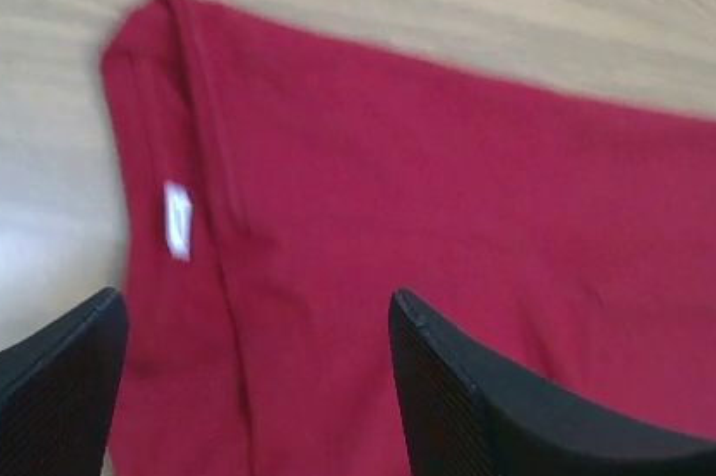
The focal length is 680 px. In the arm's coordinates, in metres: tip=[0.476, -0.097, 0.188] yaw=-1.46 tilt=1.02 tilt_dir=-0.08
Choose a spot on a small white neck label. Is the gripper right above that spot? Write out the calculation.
Small white neck label: pixel (180, 207)
Spot straight below the gripper: (156, 302)
Gap right in the picture ≈ 0.010 m
Gap up in the picture ≈ 0.043 m
Picture right, in the arm's axes = (cos(yaw), sin(yaw)) = (cos(-1.46), sin(-1.46)) = (0.111, -0.994)
Picture up, in the arm's axes = (-sin(yaw), cos(yaw)) = (0.994, 0.111)
Move = gap right × picture right + gap up × picture up = 0.010 × (0.111, -0.994) + 0.043 × (0.994, 0.111) = (0.044, -0.005) m
Target = tip + move = (0.476, -0.097) + (0.044, -0.005) = (0.520, -0.102) m
Length of the move = √(0.044² + (-0.005)²) = 0.044 m
Lined up (within 0.02 m)? 0.044 ≥ 0.02, so no
